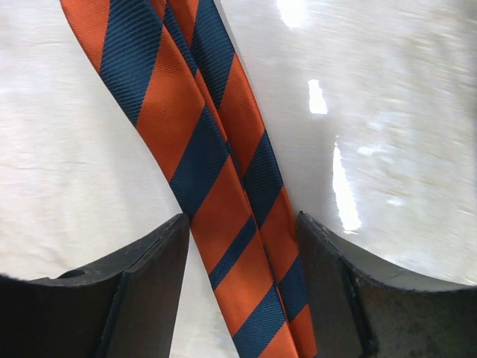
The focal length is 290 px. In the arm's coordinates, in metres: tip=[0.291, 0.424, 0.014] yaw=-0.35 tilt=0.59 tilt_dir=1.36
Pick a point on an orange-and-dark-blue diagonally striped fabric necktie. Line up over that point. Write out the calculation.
Orange-and-dark-blue diagonally striped fabric necktie: pixel (162, 55)
Going straight down, the gripper lands at: (241, 218)
Error right in the picture ≈ -0.031 m
Error up in the picture ≈ 0.076 m
Picture right, in the arm's axes = (cos(yaw), sin(yaw)) = (cos(-0.35), sin(-0.35)) = (0.939, -0.343)
Picture up, in the arm's axes = (-sin(yaw), cos(yaw)) = (0.343, 0.939)
Move = error right * picture right + error up * picture up = -0.031 * (0.939, -0.343) + 0.076 * (0.343, 0.939) = (-0.003, 0.082) m
Goal = tip + move = (0.291, 0.424) + (-0.003, 0.082) = (0.288, 0.506) m
Distance to move = sqrt((-0.003)^2 + 0.082^2) = 0.082 m
Lined up to begin with (within 0.02 m)? 0.082 >= 0.02, so no
